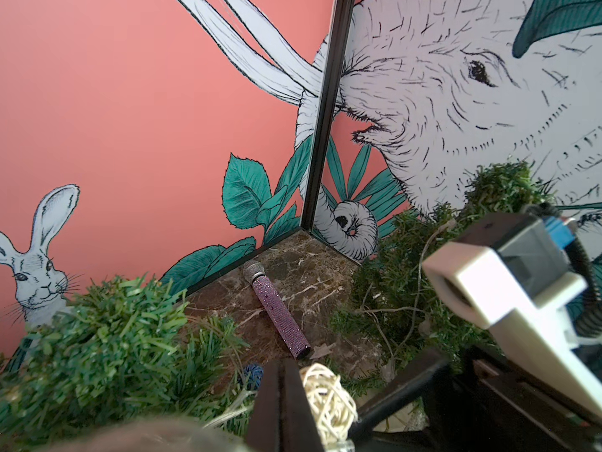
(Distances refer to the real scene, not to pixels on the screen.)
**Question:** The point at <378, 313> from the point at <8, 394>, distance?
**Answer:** 34.5 centimetres

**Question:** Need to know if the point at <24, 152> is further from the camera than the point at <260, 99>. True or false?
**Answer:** false

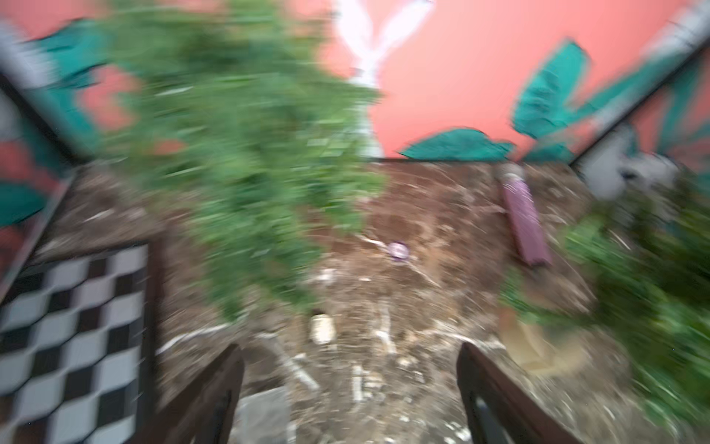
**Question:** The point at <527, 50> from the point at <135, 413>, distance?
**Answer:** 77.2 centimetres

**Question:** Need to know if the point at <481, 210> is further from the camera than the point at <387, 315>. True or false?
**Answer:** true

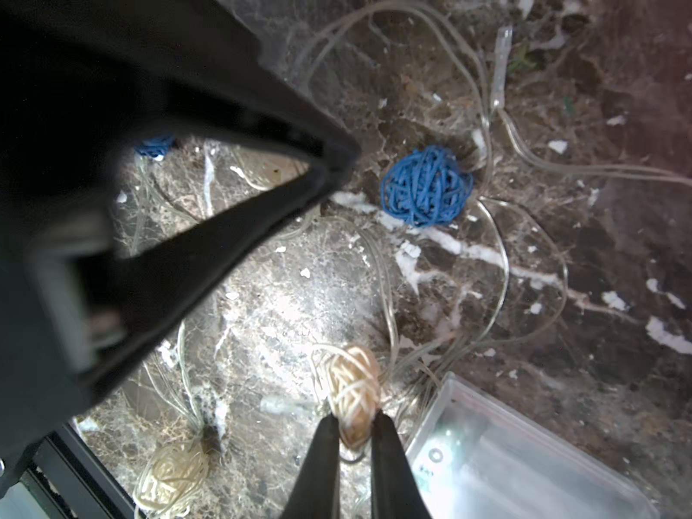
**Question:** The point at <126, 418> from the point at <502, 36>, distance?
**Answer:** 25.9 centimetres

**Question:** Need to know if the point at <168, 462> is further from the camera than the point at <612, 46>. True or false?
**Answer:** true

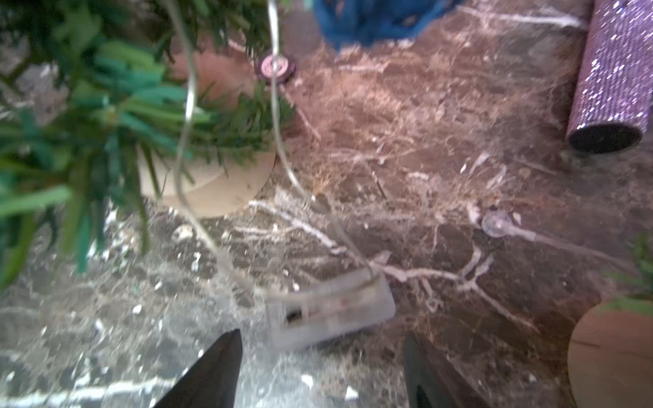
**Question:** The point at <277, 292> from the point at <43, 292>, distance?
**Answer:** 18.7 centimetres

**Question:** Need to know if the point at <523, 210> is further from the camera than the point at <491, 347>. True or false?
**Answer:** true

